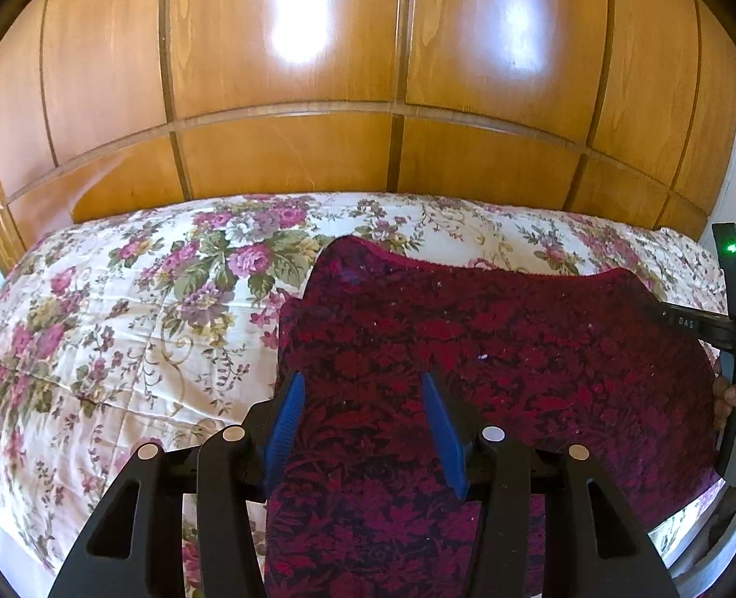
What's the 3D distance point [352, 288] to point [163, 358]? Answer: Roughly 19.1 centimeters
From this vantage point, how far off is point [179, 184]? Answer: Roughly 45.8 centimeters
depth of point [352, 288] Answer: Roughly 20.7 centimeters
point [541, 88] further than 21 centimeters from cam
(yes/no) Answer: Yes
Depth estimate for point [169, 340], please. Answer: Roughly 24.2 centimeters
